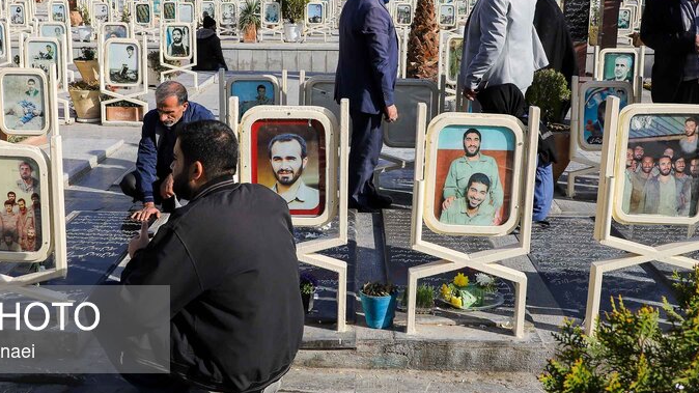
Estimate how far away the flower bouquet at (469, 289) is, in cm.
412.1
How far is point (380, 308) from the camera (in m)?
3.875
